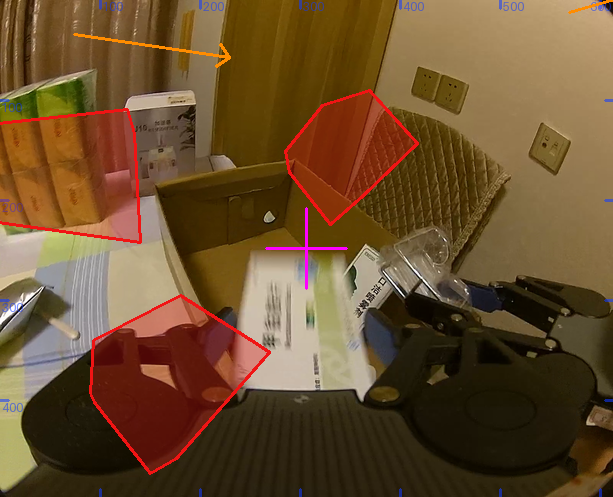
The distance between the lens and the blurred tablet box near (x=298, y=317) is 13 centimetres.
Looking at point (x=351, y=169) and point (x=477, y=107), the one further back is point (x=351, y=169).
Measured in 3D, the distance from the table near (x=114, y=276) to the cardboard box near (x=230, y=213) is 20 centimetres.
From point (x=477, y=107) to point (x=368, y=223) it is 52 centimetres.
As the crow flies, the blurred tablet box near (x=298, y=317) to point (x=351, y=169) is 92 centimetres.
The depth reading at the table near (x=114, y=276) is 35 centimetres.
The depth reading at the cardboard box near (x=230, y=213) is 40 centimetres.
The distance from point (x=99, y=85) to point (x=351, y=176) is 121 centimetres.
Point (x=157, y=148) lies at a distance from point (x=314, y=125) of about 48 centimetres.
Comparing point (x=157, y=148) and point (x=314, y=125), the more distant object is point (x=314, y=125).
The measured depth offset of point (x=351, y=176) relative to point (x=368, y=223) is 67 centimetres.
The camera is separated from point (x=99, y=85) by 92 centimetres.
